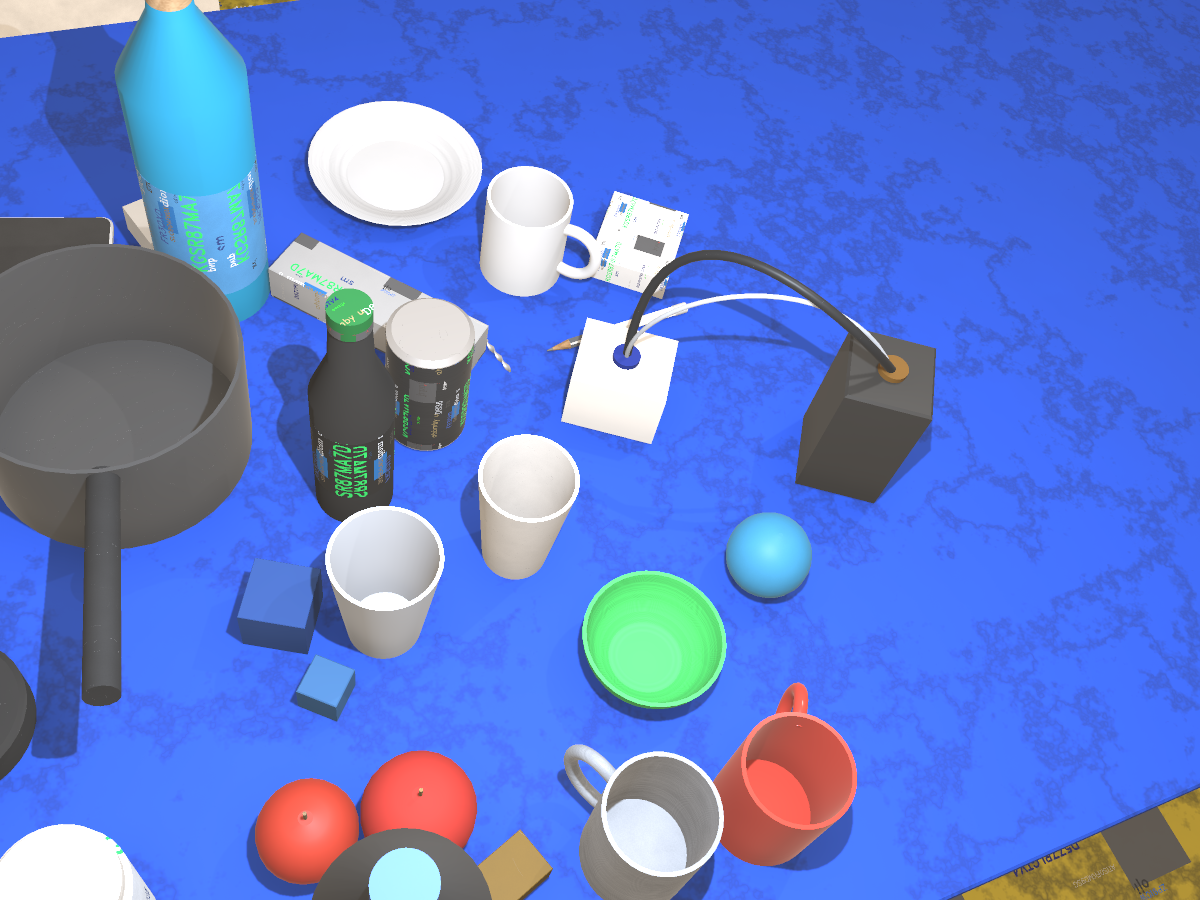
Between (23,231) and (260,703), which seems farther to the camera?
(23,231)

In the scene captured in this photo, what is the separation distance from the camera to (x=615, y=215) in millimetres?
1118

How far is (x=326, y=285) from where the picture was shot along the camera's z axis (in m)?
1.011

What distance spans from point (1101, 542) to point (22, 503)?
0.861 meters

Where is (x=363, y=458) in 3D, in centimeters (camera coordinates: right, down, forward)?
(-16.8, 0.6, 86.2)

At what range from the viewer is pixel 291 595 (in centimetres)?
85.0

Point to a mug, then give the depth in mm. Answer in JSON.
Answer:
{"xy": [786, 783], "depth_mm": 879}

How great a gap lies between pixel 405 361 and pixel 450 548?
154mm

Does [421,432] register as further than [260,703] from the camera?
Yes

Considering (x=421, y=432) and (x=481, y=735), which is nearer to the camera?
(x=481, y=735)

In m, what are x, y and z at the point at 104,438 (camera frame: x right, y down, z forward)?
(-0.385, -0.009, 0.941)

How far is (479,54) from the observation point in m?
1.246

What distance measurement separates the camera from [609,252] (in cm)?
109.3

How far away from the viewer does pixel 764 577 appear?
91.5 centimetres

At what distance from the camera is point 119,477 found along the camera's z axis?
0.814 meters

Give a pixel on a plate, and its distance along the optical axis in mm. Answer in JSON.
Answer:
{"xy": [395, 163], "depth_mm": 1142}

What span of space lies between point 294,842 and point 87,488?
0.268 m

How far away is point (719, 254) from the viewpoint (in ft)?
2.868
